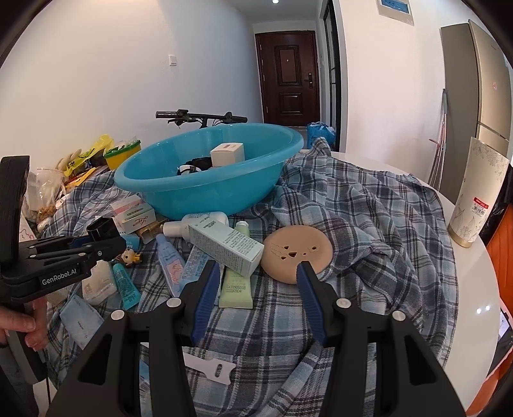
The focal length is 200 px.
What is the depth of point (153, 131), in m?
1.061
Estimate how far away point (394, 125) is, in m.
1.171
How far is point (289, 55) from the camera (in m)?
2.932
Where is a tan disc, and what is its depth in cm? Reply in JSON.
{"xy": [297, 253], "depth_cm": 20.2}
